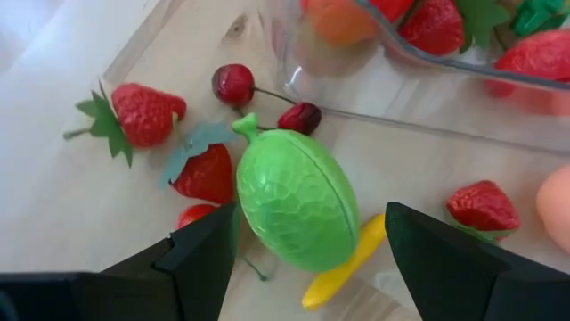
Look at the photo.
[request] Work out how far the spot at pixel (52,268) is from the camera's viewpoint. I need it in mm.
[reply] 149mm
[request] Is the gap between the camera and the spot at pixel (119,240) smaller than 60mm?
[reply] No
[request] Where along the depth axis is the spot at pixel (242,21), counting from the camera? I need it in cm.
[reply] 17.2cm
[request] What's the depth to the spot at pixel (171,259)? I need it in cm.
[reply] 6.3cm
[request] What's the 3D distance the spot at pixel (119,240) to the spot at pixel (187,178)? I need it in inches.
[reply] 2.3in
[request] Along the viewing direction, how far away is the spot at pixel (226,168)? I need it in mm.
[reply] 137mm
